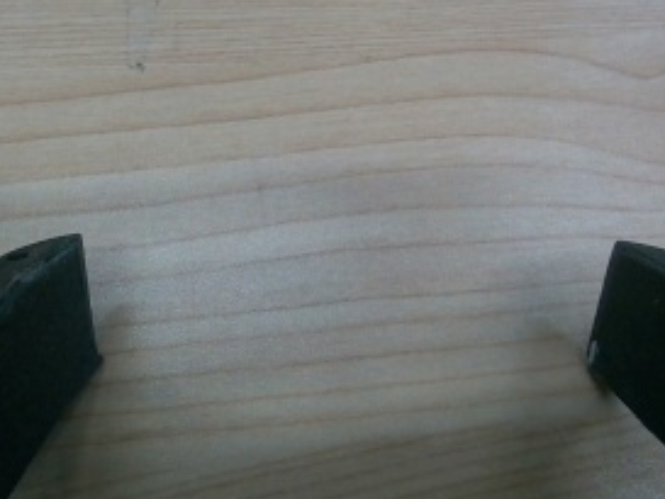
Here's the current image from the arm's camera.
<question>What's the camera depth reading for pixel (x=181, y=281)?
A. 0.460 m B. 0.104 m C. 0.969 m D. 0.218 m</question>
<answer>B. 0.104 m</answer>
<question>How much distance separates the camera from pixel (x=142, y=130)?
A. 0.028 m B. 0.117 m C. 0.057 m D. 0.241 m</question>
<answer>B. 0.117 m</answer>
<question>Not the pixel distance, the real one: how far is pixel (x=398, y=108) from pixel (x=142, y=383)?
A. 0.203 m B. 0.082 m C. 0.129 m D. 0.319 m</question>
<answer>B. 0.082 m</answer>
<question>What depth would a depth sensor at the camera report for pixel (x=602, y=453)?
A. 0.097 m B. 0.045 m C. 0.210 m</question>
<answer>A. 0.097 m</answer>
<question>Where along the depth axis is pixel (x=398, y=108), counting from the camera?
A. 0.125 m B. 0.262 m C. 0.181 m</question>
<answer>A. 0.125 m</answer>
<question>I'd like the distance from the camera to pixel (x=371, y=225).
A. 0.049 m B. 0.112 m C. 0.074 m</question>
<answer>B. 0.112 m</answer>
